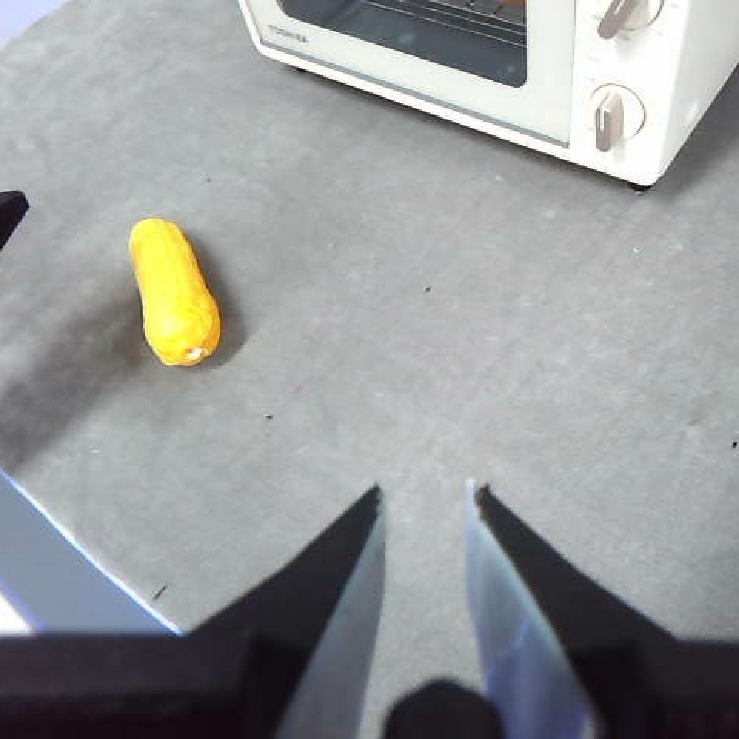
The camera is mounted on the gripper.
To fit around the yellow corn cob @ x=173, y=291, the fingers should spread 43 millimetres.
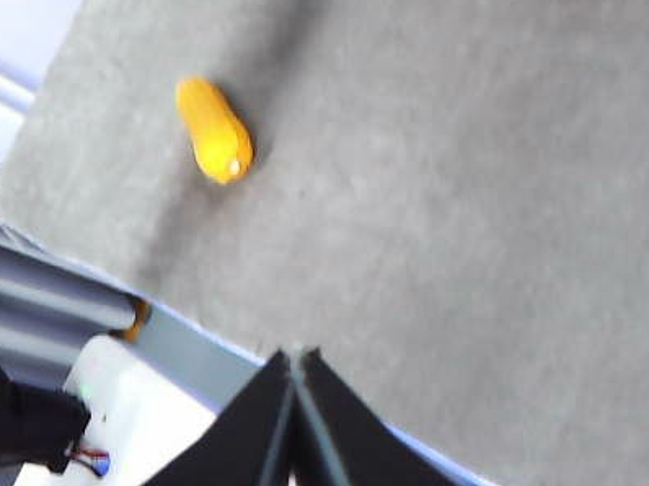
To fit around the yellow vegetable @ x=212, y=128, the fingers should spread 47 millimetres.
